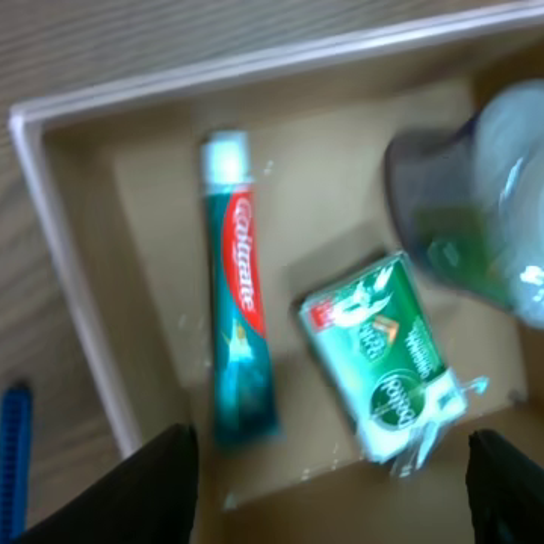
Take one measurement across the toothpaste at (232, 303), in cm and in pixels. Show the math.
Actual size ≈ 14.3 cm
Edges: (214, 134), (247, 440)
Apparent size = √((247 − 214)² + (440 − 134)²) = 308 px
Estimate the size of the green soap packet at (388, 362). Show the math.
Actual size ≈ 9.2 cm
Edges: (349, 280), (429, 446)
Apparent size = √((429 − 349)² + (446 − 280)²) = 184 px
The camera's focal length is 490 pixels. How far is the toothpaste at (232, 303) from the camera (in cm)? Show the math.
Depth = focal length × actual size / apparent size = 490 × 14.3 / 308 = 22.8 cm
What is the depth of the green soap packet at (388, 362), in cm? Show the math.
Depth = focal length × actual size / apparent size = 490 × 9.2 / 184 = 24.5 cm
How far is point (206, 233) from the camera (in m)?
0.24
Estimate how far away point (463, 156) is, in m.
0.16
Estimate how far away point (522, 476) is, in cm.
7.2
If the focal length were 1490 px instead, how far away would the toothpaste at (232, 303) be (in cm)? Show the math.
Depth = focal length × actual size / apparent size = 1490 × 14.3 / 308 = 69.2 cm
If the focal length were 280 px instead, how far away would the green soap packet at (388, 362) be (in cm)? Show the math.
Depth = focal length × actual size / apparent size = 280 × 9.2 / 184 = 14.0 cm
